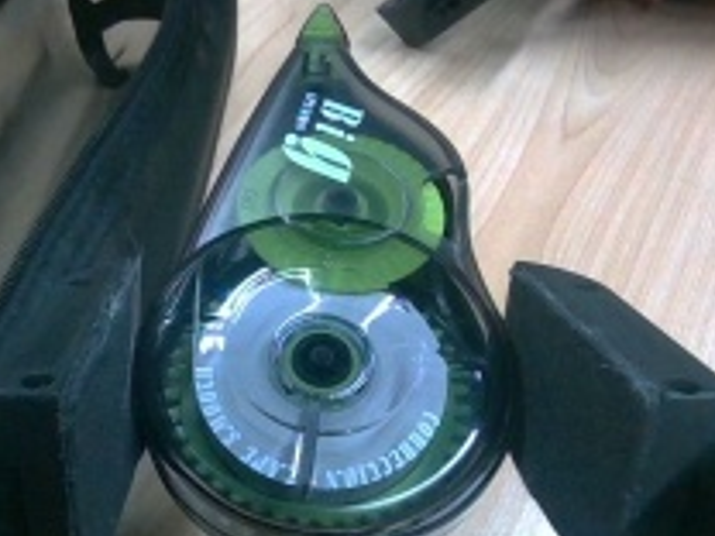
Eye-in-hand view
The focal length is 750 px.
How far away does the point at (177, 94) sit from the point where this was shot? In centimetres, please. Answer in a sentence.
From the viewpoint of this photo, the point at (177, 94) is 18.5 centimetres away.
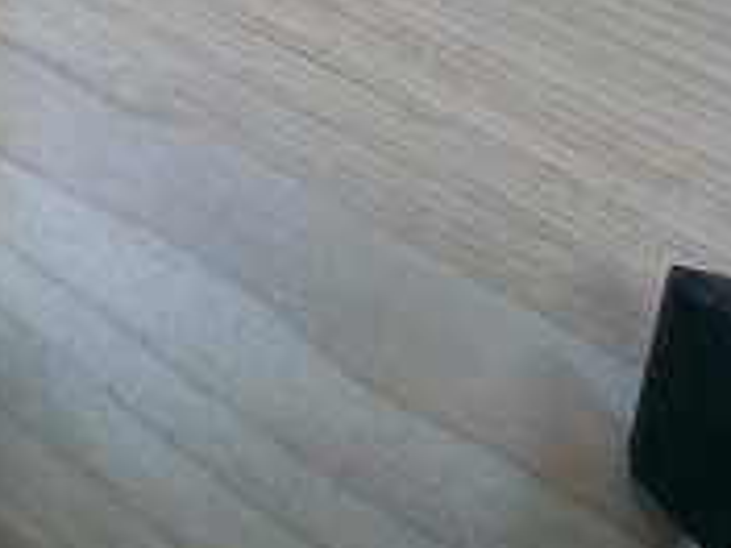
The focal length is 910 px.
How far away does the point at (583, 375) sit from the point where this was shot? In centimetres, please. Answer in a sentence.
From the viewpoint of this photo, the point at (583, 375) is 11.2 centimetres away.
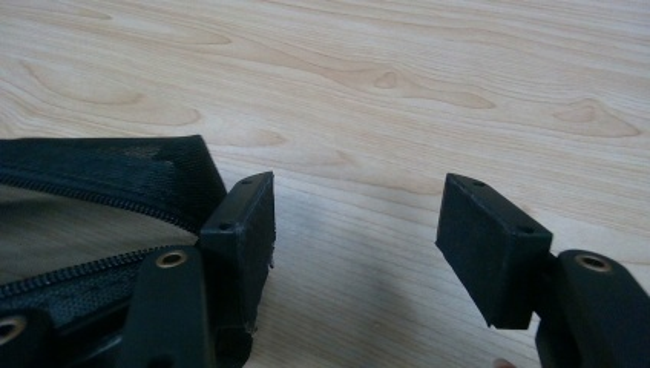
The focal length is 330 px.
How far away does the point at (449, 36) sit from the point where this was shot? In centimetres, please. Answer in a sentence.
From the viewpoint of this photo, the point at (449, 36) is 20.5 centimetres away.
